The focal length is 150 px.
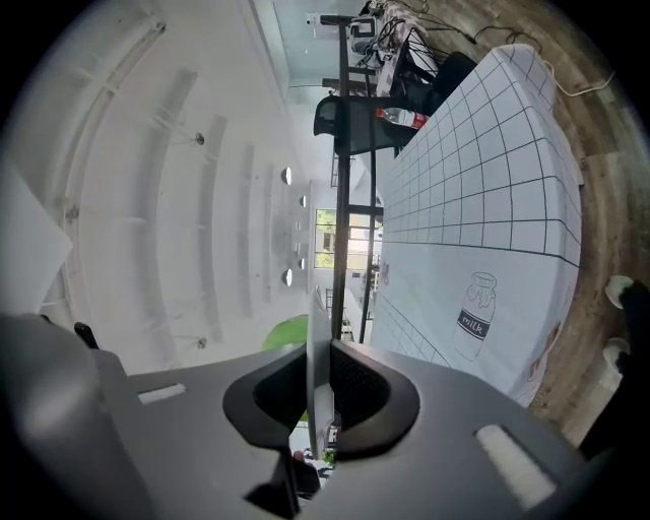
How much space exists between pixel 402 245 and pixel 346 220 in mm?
432

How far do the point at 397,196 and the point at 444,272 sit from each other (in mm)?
460

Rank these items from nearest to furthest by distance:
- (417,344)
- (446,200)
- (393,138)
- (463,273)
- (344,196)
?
(463,273), (446,200), (417,344), (393,138), (344,196)

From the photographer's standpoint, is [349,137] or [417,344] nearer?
[417,344]

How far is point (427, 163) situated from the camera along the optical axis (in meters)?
0.42

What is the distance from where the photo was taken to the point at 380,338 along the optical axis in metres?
0.79

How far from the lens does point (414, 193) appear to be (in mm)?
516

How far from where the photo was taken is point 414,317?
0.50 meters

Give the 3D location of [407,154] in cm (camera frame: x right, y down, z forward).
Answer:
(35.4, -46.6, 53.9)

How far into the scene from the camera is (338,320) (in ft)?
3.34

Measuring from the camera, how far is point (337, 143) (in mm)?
749

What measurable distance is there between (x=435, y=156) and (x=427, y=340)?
0.59m

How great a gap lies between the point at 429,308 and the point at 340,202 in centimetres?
78.0

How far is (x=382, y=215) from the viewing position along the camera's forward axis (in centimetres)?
95.9

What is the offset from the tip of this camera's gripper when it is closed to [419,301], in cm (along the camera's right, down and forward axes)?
(33.2, 8.1, 36.9)

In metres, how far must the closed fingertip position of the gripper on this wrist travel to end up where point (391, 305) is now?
0.70

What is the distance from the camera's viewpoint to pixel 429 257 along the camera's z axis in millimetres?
442

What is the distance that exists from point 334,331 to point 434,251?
0.85m

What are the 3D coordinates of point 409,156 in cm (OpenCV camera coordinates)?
(35.4, -44.7, 52.7)

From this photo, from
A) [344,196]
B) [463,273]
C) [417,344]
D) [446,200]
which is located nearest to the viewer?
[463,273]

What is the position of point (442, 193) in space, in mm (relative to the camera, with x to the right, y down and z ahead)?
(341, -203, 365)

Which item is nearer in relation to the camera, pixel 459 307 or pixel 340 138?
pixel 459 307

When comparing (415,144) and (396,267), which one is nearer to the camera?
(415,144)

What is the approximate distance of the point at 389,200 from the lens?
0.77 metres

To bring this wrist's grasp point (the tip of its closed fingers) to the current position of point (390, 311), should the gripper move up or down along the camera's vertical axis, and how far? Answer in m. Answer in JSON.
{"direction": "down", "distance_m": 0.189}

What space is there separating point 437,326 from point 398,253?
37.2 centimetres
